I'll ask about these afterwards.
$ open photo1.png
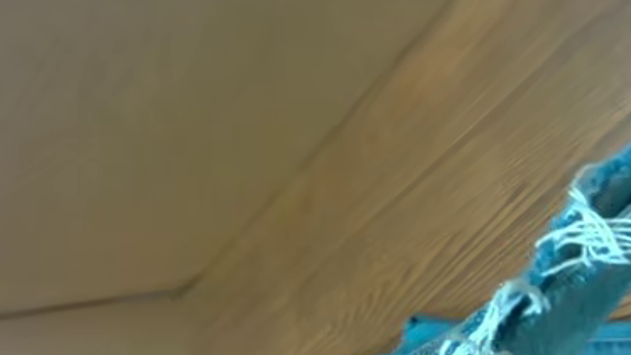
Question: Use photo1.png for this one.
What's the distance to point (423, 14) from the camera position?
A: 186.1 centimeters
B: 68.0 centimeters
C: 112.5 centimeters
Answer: B

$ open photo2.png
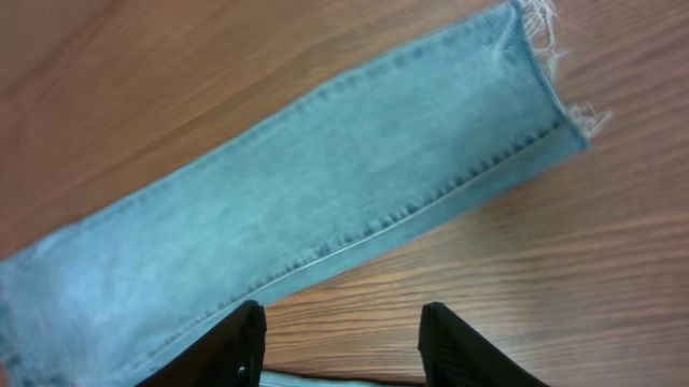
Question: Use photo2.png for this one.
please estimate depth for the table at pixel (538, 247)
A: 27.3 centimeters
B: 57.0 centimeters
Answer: A

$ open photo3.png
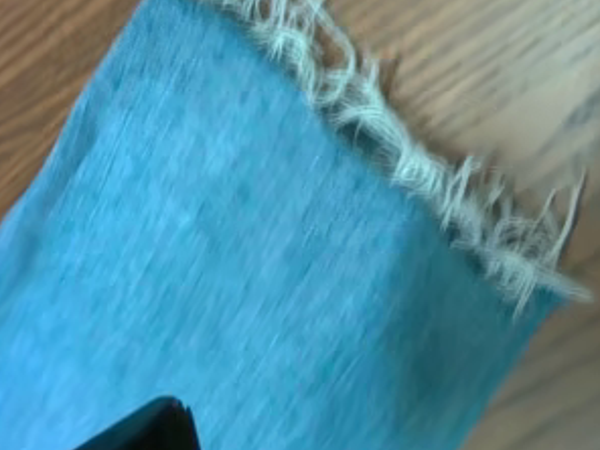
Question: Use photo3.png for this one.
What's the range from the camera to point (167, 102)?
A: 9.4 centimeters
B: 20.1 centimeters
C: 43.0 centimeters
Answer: B

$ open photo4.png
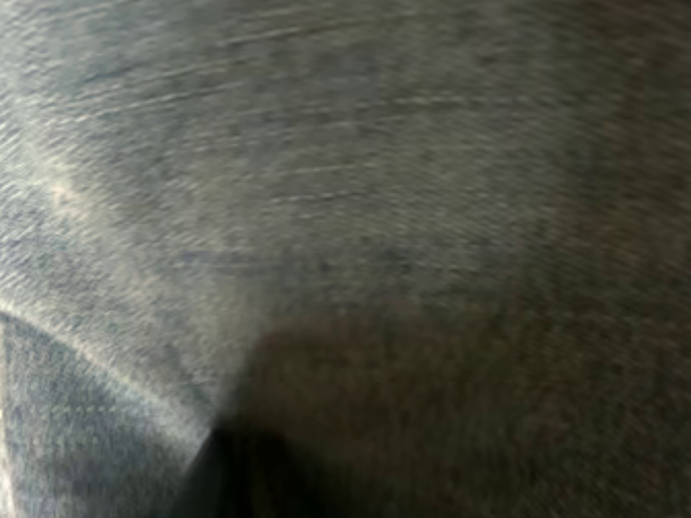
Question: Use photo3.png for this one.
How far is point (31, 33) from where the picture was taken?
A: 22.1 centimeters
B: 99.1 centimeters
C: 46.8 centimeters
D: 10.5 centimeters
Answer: A

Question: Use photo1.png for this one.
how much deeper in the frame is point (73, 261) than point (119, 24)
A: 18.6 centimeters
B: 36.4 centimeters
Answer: B

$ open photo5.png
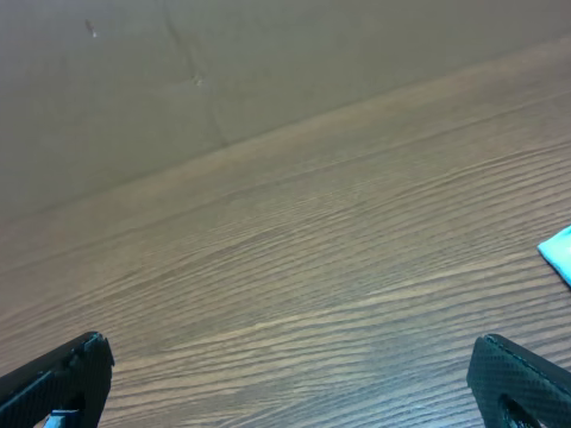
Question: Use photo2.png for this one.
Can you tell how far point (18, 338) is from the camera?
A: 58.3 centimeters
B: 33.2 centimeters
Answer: A

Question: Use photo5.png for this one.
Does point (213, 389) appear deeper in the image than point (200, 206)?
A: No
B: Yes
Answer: A

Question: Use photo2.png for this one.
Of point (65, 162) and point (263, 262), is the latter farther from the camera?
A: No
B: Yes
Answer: A

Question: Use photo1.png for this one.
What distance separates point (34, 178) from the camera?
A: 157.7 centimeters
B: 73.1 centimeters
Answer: B

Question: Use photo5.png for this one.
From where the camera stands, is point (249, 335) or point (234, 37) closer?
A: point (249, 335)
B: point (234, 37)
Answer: A

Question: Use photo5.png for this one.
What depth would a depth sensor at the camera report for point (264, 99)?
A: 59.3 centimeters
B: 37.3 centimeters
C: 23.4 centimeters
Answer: A

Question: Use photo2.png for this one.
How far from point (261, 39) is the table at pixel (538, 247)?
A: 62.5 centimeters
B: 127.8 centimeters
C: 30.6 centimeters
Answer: C

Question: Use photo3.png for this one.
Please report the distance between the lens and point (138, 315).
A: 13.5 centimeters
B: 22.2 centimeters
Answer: B

